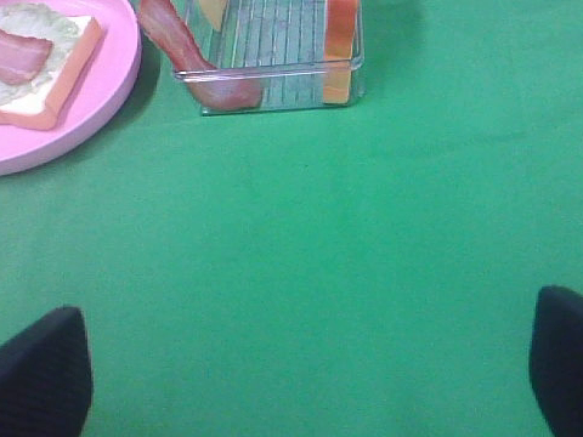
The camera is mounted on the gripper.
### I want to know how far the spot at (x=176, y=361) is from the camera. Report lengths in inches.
The spot at (x=176, y=361) sits 14 inches from the camera.

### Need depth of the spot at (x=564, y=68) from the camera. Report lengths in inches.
The spot at (x=564, y=68) is at a depth of 16 inches.

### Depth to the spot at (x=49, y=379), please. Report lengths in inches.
Along the camera's viewing axis, the spot at (x=49, y=379) is 4 inches out.

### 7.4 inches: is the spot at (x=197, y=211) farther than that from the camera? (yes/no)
Yes.

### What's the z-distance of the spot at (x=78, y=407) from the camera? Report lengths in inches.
The depth of the spot at (x=78, y=407) is 5 inches.

